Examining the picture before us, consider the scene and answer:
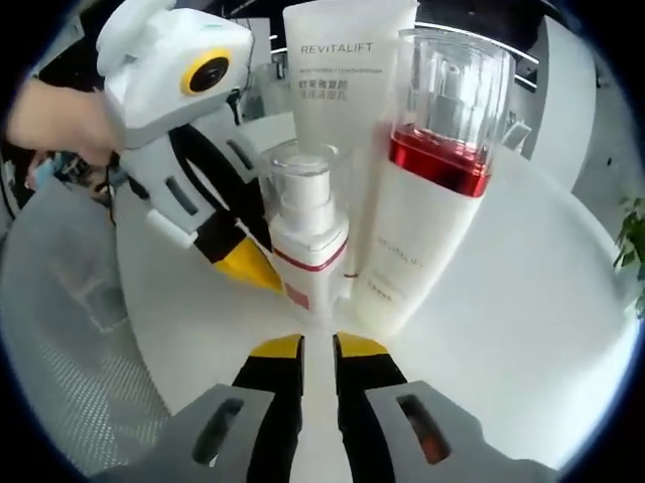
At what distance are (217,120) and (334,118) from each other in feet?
0.287

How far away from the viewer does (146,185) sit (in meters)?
0.081

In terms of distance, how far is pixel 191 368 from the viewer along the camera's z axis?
11.8 cm

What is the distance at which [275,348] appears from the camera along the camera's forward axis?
0.288 ft

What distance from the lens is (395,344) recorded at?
0.134 meters

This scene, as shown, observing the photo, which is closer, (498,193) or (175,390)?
(175,390)

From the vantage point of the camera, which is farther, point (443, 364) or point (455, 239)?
point (443, 364)

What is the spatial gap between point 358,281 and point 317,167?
79 mm

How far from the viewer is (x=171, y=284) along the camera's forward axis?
17.2 cm

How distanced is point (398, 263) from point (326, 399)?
0.099 meters

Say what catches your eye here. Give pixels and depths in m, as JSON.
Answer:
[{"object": "small bottle", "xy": [306, 236], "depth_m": 0.082}]

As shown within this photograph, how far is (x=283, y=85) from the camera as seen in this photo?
2.770 meters

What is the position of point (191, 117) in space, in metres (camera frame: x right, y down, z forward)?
(-0.076, -0.075, 0.095)

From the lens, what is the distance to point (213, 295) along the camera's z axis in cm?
16.6

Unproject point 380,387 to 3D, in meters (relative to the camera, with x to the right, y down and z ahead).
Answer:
(0.022, 0.053, 0.063)

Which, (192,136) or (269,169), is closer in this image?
(269,169)

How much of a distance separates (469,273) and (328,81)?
203 millimetres

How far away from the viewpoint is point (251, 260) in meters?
0.121
